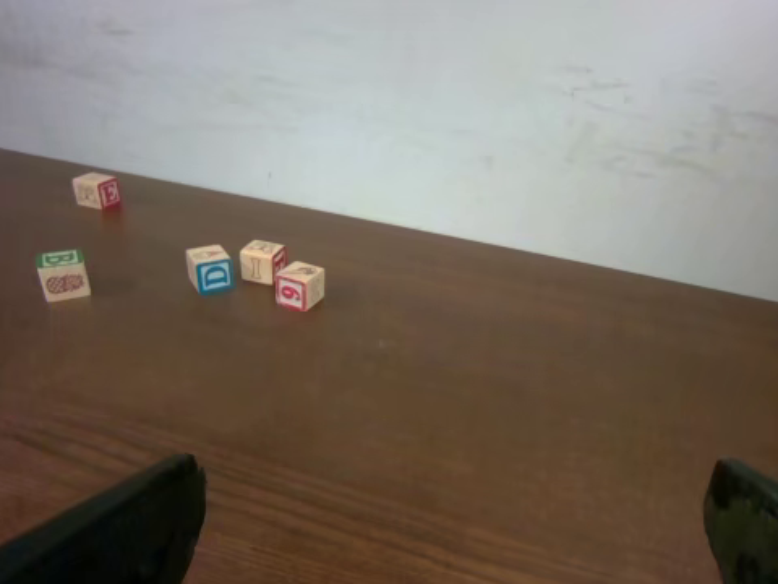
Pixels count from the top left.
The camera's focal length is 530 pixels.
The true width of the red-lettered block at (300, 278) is 41 millimeters.
